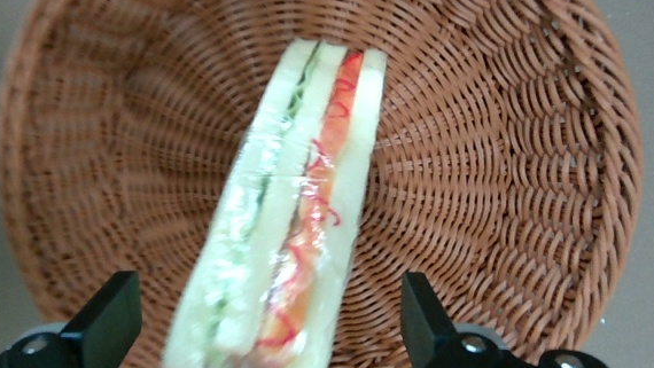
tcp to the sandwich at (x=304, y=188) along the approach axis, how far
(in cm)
0.9cm

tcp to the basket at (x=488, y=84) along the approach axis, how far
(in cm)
7.6cm

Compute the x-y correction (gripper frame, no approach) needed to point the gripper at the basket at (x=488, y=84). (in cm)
right: 10.5cm, up: 6.8cm

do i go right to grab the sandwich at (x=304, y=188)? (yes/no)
yes

